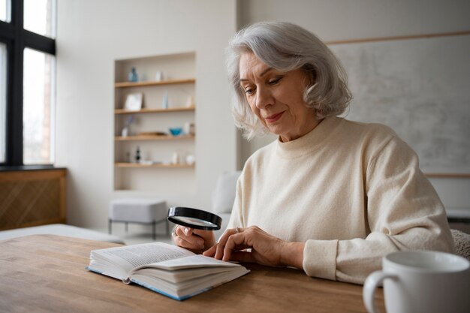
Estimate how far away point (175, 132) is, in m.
5.371
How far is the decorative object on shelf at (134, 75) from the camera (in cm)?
557.4
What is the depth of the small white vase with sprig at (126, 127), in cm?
578.1
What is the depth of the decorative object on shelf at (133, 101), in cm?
569.9
